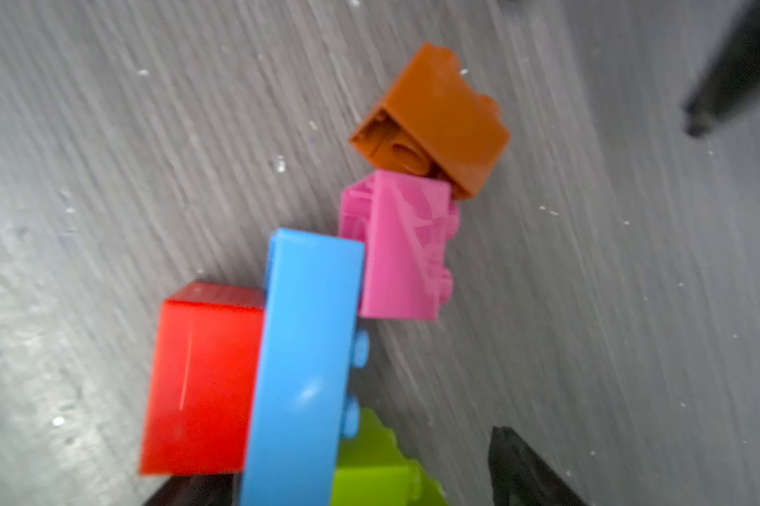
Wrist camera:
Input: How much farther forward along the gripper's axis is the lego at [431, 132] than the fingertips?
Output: 2.2cm
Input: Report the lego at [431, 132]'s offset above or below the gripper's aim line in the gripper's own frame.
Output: 7.4cm up
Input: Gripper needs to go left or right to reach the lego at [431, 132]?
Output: Right
